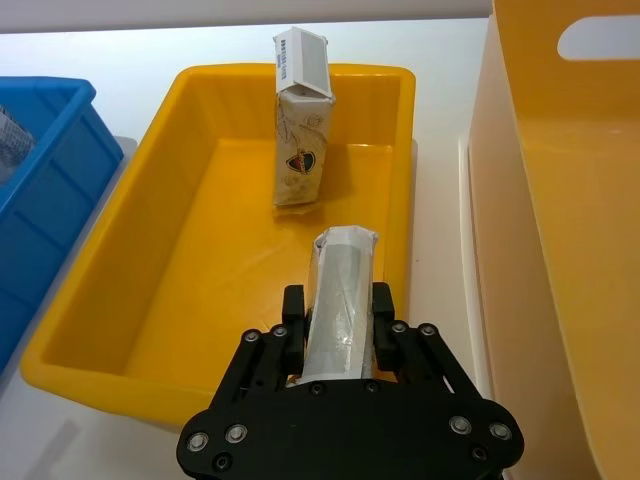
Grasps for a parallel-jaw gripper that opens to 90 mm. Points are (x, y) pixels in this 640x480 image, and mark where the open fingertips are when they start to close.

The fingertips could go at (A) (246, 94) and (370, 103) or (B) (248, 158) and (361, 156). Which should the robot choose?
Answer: A

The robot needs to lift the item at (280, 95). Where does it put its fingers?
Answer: [[265, 103], [348, 89]]

